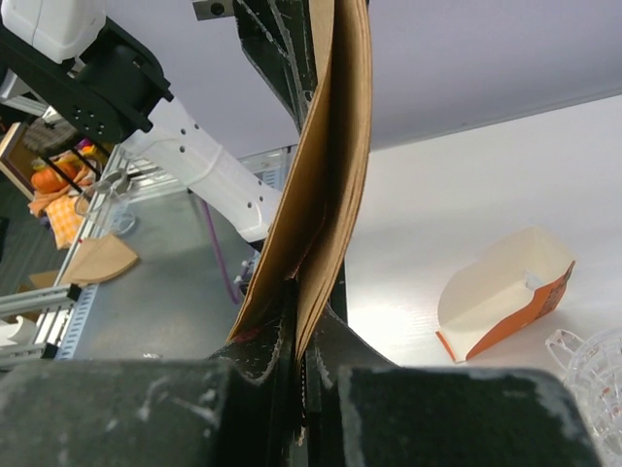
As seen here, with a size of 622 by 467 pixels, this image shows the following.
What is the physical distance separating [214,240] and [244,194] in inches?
11.24

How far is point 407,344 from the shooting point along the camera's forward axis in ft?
1.658

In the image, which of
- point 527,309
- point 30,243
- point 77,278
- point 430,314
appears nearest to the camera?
point 527,309

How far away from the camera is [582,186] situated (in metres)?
0.554

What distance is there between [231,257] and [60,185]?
79.85 inches

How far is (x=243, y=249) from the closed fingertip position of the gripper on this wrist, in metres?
0.552

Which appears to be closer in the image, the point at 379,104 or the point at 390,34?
the point at 390,34

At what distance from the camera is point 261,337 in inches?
3.51

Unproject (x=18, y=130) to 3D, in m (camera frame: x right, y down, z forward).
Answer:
(-1.756, -0.636, 2.264)

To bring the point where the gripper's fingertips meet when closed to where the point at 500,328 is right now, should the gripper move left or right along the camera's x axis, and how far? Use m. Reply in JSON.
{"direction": "right", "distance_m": 0.215}

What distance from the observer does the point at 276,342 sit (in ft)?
0.282

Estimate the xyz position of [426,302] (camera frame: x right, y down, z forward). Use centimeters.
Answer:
(16.1, 9.1, 53.1)

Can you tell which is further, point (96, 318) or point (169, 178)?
point (169, 178)

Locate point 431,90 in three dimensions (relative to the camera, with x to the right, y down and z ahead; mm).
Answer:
(225, -270, 703)

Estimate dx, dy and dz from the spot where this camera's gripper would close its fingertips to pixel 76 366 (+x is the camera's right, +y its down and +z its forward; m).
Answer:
(-0.017, -0.009, -0.116)

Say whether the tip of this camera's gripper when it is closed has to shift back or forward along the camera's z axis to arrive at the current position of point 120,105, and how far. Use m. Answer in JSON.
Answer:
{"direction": "forward", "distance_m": 0.206}

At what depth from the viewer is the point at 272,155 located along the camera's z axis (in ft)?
2.664

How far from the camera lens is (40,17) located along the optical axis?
0.961 ft

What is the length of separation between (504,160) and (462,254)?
0.194 m

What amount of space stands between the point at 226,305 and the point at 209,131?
365 millimetres

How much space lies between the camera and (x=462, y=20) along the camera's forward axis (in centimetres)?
60.2

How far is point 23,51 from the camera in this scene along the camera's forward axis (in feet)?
1.021

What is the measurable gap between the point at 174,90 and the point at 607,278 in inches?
29.18

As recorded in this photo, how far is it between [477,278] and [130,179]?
81.6cm

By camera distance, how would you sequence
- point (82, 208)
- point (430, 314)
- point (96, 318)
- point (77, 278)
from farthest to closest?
point (82, 208) > point (77, 278) > point (96, 318) > point (430, 314)

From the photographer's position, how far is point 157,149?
1.300 ft

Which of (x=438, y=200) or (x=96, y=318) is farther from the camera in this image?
(x=96, y=318)
